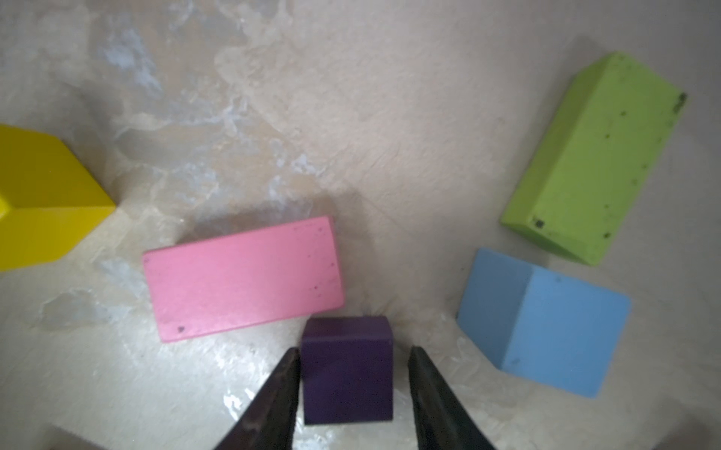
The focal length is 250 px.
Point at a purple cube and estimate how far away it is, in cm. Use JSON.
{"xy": [346, 345], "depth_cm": 8.4}
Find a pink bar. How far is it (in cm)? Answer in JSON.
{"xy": [264, 275], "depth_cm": 8.2}
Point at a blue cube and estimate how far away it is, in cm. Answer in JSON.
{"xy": [544, 322], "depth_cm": 7.1}
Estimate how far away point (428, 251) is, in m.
0.099
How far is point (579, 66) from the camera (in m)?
0.097
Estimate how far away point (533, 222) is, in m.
0.084
